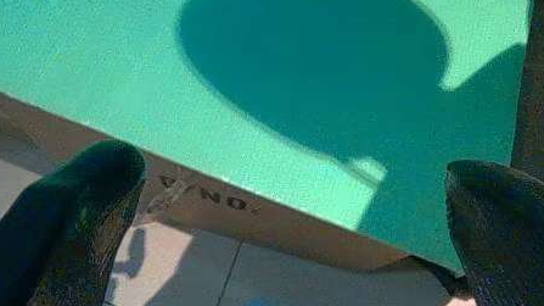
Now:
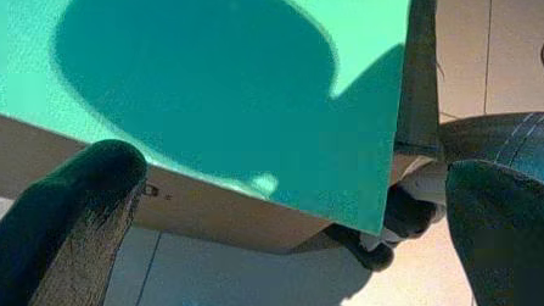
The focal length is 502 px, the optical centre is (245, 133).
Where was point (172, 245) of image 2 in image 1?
[251, 256]
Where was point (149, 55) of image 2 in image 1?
[251, 81]
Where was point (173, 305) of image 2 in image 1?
out of view
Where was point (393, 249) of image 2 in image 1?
hidden
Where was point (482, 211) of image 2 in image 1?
on the gripper
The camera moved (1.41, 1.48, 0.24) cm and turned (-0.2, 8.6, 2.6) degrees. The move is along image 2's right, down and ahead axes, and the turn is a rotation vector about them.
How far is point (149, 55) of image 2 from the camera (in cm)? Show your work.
In image 1: (251, 81)
Lens distortion: small
Corrected for the turn = (251, 81) rotated by (0.2, -8.6, -2.6) degrees = (173, 80)
Disparity in y = 80 - 55 = 25 px
Pixels from centre = 80 - 133 = -53 px
Depth = (focal length * move down - pixels from centre * move ahead) / disparity = (502 * 1.48 - (-53) * 0.24) / 25 = (742.96 - (-12.72)) / 25 = 755.68 / 25 = 30.2 cm
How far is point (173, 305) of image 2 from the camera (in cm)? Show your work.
In image 1: out of view, so can't triangulate
Depth ~ 73.0 cm
